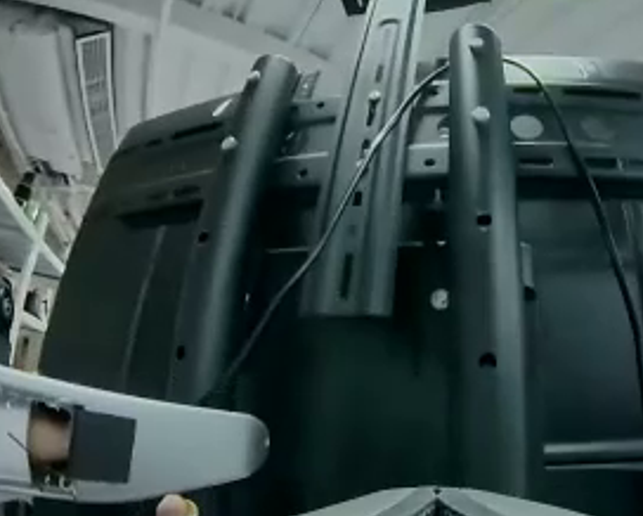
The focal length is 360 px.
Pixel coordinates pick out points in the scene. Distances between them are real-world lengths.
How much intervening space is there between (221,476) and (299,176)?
281mm

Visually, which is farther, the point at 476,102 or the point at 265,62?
the point at 265,62

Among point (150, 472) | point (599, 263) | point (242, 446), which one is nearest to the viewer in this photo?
point (150, 472)

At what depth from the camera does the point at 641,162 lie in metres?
0.23

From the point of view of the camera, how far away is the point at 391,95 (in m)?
0.35

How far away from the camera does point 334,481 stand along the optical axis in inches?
10.43

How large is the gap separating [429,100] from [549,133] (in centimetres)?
12.3

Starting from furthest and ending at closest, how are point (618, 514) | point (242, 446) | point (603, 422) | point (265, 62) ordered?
point (265, 62) > point (603, 422) > point (618, 514) > point (242, 446)

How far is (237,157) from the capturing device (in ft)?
1.07

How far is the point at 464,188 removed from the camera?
0.759ft

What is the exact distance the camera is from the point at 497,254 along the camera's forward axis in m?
0.20

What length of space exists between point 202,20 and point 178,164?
1.73 metres

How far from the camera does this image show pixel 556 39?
139.7 centimetres

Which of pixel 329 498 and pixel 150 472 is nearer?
pixel 150 472

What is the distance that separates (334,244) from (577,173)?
21.4cm

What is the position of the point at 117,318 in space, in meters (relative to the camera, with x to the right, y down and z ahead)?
(-0.295, 0.077, 0.511)

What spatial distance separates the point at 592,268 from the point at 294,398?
309 millimetres

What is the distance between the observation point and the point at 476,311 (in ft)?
0.63

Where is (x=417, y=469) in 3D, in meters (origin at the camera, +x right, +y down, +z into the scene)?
(0.066, 0.164, 0.242)

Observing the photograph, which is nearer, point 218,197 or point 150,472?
point 150,472

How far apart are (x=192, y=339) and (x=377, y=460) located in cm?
16.8

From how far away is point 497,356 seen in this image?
0.17 metres

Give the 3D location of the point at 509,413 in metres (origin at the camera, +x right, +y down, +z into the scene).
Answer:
(0.097, 0.083, 0.161)
